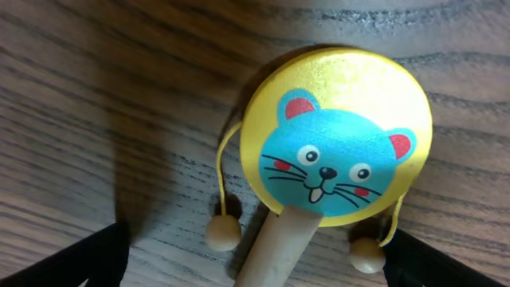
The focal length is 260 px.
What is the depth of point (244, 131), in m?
0.068
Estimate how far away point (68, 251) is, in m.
0.069
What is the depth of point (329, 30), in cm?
6.6
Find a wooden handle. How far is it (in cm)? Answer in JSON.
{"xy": [288, 230], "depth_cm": 7.8}
